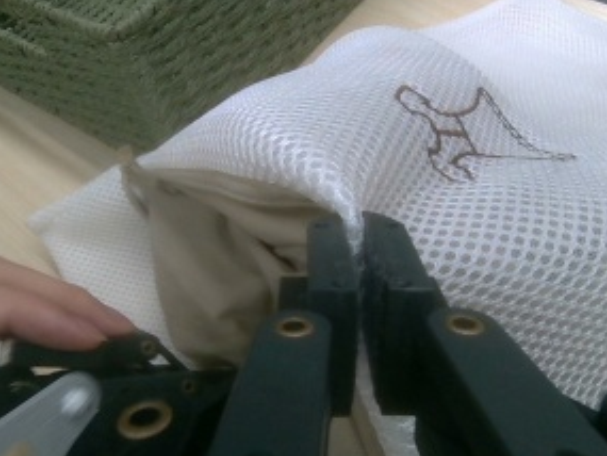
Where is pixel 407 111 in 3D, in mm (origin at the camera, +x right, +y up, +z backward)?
(40, 44, -176)

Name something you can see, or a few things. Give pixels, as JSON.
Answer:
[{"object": "garment", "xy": [199, 252]}, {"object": "mesh bag", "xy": [518, 209]}]

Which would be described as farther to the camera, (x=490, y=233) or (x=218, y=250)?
(x=218, y=250)

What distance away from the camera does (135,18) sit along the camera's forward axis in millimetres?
231

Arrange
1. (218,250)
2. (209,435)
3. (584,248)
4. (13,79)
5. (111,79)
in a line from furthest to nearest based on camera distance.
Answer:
1. (13,79)
2. (111,79)
3. (218,250)
4. (584,248)
5. (209,435)

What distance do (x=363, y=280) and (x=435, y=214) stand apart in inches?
2.14

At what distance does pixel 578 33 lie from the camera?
36.2cm

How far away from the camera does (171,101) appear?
0.910 feet

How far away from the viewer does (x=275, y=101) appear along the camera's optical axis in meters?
0.160

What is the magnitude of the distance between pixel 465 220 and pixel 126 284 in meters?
0.195

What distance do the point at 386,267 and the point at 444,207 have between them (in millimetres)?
68

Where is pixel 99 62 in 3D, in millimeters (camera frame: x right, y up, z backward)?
(-113, 92, -255)

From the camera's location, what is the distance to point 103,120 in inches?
12.26

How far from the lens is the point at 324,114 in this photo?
15.4cm

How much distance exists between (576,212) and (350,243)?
0.280ft

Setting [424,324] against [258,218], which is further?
[258,218]

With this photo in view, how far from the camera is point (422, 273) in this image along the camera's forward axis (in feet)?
0.268

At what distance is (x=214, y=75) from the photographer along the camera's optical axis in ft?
0.967
